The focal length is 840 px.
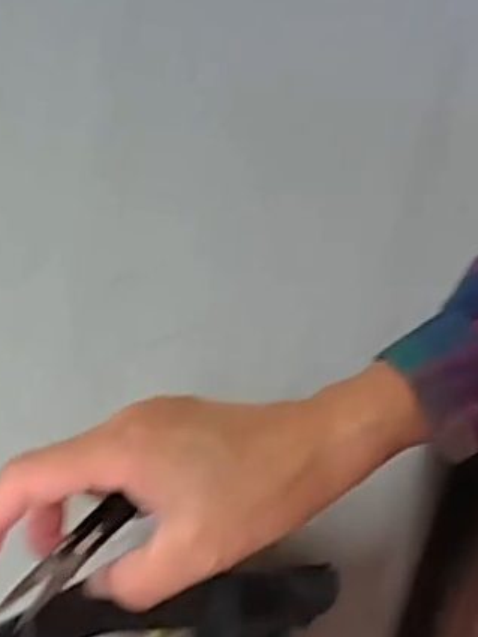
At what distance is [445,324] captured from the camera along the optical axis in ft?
1.138

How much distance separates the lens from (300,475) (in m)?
0.307

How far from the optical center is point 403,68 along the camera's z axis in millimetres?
750

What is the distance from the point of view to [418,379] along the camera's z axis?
32.6 centimetres

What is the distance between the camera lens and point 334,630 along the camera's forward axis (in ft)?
1.282

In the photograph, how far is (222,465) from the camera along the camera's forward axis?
1.008 ft

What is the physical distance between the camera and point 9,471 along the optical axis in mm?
313

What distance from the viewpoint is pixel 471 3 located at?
681 mm

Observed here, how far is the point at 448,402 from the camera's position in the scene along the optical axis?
0.327 metres
